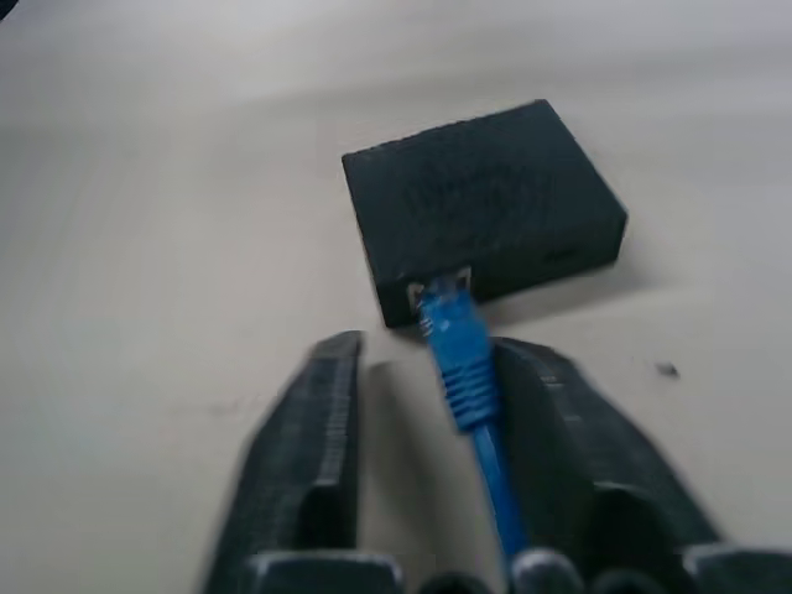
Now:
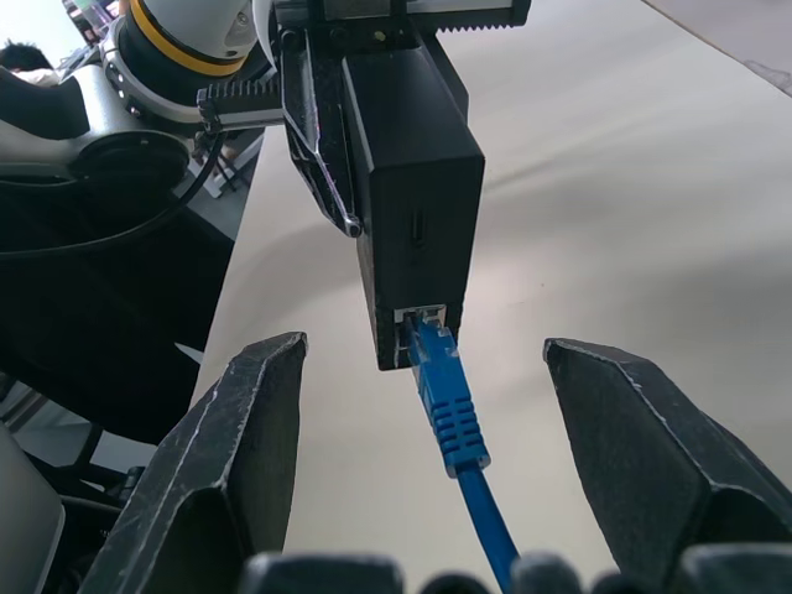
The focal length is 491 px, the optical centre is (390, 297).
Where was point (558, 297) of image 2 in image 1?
[461, 26]
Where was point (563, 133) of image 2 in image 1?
out of view
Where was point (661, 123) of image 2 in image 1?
out of view
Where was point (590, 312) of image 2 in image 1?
[494, 43]
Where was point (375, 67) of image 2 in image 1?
moved
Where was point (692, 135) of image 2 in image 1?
out of view
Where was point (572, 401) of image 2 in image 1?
on the gripper
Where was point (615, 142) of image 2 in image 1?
out of view
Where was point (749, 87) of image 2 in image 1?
out of view
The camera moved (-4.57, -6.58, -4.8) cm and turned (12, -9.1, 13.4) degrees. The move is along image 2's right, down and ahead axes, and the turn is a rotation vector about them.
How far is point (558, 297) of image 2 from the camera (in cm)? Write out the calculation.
In image 1: (461, 26)
Lens distortion: small
Corrected for the turn = (461, 26) rotated by (-12, 9.1, -13.4) degrees = (482, 126)
Shift in y = 126 - 297 = -171 px
Pixels from centre = 126 - 297 = -171 px
Depth = (focal length · move down - pixels from centre · move ahead) / shift = (491 · (-6.58) - (-171) · (-4.8)) / (-171) = (-3230.78 - 820.8) / (-171) = -4051.58 / (-171) = 23.7 cm
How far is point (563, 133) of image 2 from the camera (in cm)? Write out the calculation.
In image 1: out of view, so can't triangulate
Depth by eye ≈ 31.6 cm
